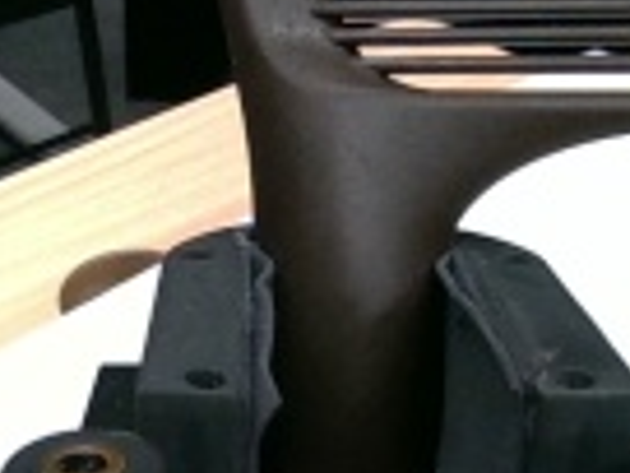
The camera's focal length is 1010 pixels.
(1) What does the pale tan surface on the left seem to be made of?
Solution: It seems to be made of light wood.
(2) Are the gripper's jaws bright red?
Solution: No, they're dark grey.
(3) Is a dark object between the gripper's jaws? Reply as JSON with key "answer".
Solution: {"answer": "yes"}
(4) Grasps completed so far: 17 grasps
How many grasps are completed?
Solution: 17 grasps
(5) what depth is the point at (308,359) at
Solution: 10.1 cm
